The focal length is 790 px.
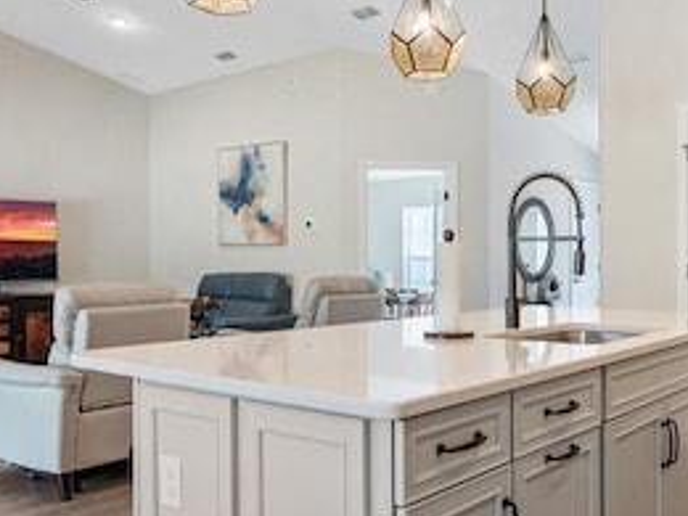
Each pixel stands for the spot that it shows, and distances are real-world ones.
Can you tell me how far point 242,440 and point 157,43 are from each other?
7240 mm

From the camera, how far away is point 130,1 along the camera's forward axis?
7.43m

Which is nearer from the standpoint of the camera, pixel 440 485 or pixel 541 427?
pixel 440 485

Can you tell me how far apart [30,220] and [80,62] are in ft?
6.26

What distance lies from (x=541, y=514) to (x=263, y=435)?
0.69 m

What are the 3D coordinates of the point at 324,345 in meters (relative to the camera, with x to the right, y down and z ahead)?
(-0.05, 0.25, 2.27)

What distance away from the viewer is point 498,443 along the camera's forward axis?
66.5 inches

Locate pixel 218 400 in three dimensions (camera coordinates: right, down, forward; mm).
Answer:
(-266, 310, 1741)

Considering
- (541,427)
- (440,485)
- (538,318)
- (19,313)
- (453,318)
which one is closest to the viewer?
(440,485)

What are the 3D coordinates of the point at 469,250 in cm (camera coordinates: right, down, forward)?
(132, -8, 813)

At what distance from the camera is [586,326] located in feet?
9.38

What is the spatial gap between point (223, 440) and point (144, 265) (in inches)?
323

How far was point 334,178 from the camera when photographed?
8.04 m

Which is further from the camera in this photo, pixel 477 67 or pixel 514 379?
pixel 477 67

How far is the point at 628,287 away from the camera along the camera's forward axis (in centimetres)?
495

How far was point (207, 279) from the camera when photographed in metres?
8.86

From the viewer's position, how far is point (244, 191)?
879 centimetres

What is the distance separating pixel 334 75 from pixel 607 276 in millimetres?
4021

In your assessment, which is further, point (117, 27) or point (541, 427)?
point (117, 27)

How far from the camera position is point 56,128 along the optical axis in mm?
8846

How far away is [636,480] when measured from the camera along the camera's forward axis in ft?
7.41

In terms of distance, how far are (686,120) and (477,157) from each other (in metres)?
3.61

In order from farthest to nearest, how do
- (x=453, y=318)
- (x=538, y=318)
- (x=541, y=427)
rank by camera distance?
(x=538, y=318), (x=453, y=318), (x=541, y=427)
